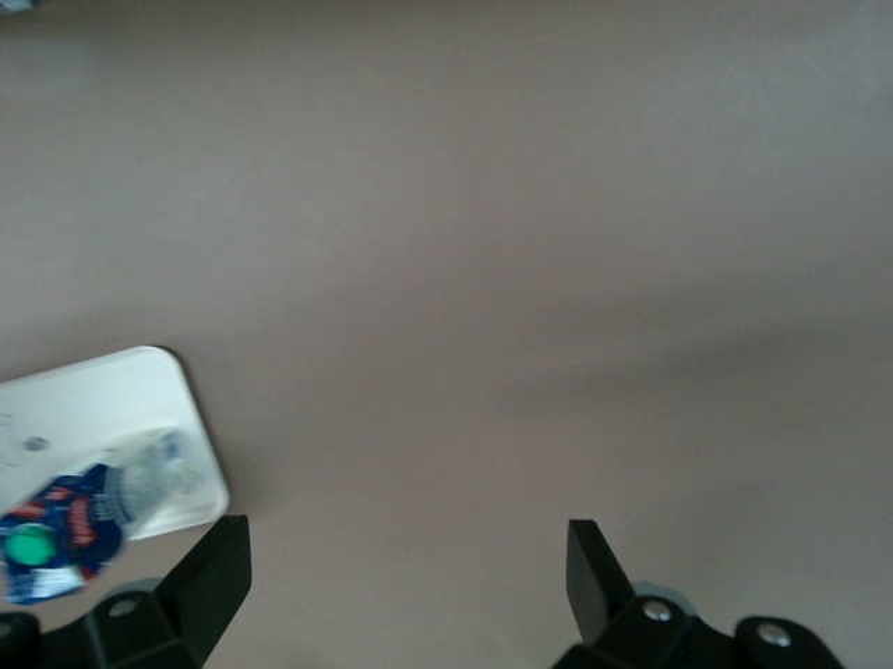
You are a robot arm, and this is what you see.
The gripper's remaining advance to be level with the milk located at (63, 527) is 27.5 cm.
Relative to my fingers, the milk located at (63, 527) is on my left.
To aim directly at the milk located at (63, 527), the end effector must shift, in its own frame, down.
